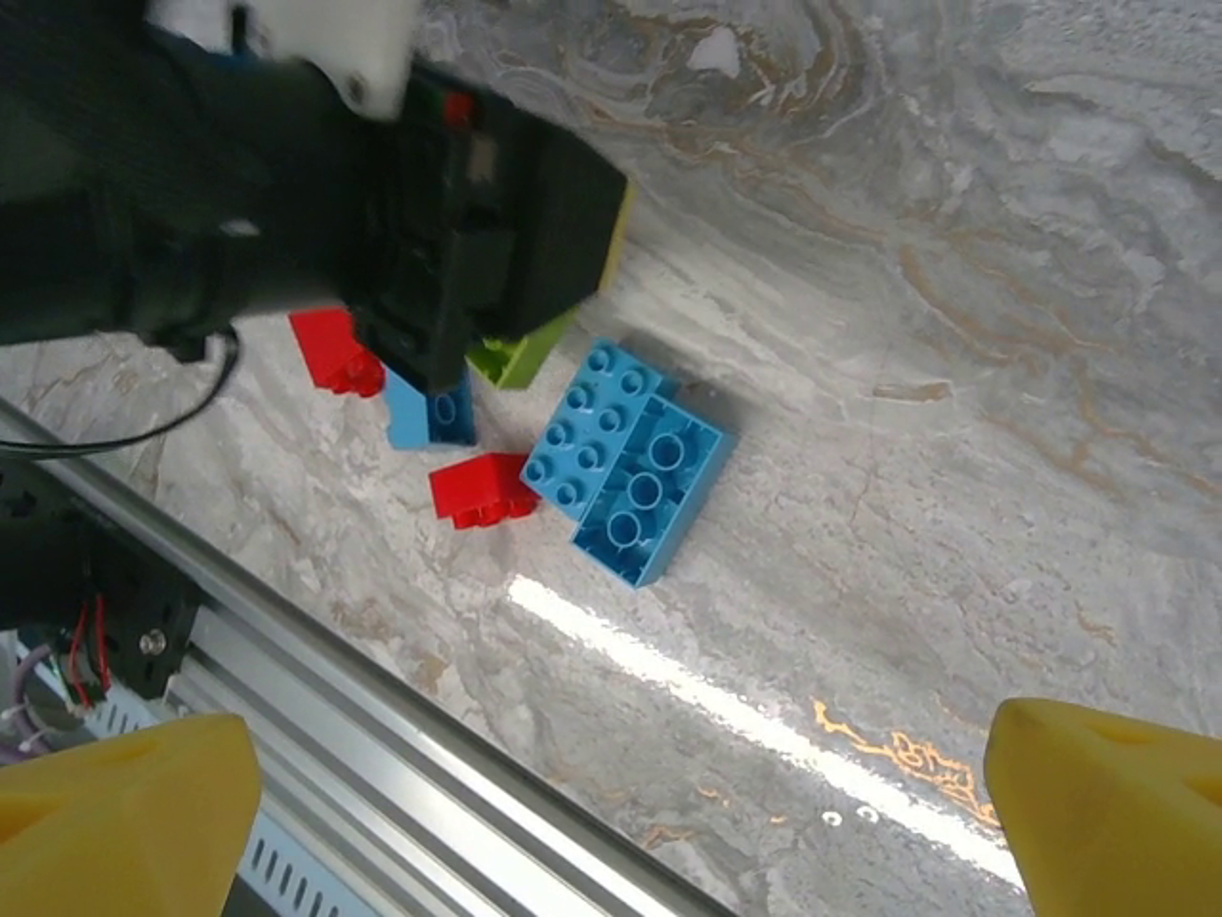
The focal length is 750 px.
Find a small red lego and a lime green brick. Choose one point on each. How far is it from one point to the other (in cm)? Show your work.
Small red lego: pixel (478, 491), depth ~ 28.6 cm
Lime green brick: pixel (510, 363), depth ~ 26.2 cm
Gap in the image plane ~ 4.9 cm
Depth gap = 28.6 - 26.2 = 2.4 cm
Total distance = sqrt(gap in the image plane**2 + depth gap**2) = sqrt(4.9**2 + 2.4**2) = 5.5 cm
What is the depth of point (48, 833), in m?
0.063
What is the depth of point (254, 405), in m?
0.384
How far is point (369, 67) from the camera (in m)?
0.158
